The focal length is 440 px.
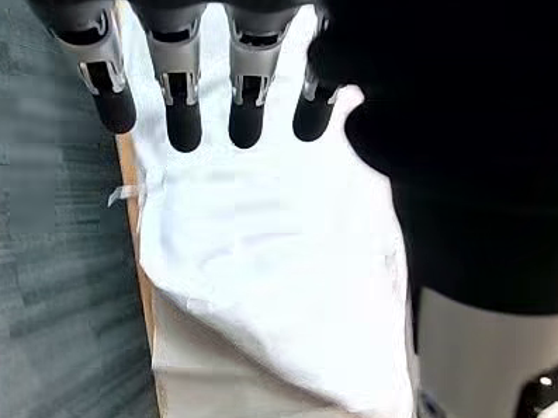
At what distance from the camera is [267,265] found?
582 millimetres

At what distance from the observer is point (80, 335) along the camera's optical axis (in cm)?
88.7

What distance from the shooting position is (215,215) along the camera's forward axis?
59.5 cm

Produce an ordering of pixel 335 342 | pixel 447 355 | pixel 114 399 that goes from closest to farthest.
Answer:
pixel 447 355 < pixel 335 342 < pixel 114 399

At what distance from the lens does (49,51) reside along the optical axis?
36.03 inches

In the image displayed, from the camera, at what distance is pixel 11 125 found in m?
0.794

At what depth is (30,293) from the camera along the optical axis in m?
0.779

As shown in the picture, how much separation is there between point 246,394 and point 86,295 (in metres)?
0.477

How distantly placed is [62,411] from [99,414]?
0.369 feet

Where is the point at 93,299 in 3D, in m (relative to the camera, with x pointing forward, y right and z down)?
(0.936, -0.413, 0.202)

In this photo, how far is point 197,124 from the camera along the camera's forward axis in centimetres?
18.4

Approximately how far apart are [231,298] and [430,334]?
49.8cm

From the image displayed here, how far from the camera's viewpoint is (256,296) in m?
0.564

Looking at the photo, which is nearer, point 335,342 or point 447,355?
point 447,355

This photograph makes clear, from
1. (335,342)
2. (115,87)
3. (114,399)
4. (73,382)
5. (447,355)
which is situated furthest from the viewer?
(114,399)

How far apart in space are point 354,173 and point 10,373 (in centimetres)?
66.9

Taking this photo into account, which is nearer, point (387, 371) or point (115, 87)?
point (115, 87)

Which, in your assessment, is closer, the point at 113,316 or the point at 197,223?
the point at 197,223

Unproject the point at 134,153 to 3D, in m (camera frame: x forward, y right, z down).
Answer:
(0.657, -0.221, -0.084)

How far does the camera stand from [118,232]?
105.2 cm

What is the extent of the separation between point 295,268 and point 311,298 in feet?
0.145

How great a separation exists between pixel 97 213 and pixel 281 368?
632 mm

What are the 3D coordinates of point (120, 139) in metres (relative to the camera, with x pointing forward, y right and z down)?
(0.668, -0.246, -0.107)
